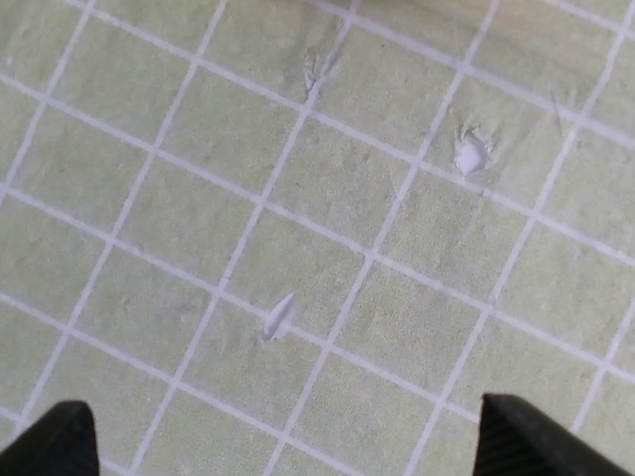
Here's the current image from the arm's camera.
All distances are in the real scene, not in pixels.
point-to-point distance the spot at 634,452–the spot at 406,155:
14.3 cm.
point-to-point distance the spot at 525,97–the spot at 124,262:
17.1 cm.
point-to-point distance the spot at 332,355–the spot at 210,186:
8.3 cm.
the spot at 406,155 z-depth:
30.0 cm.
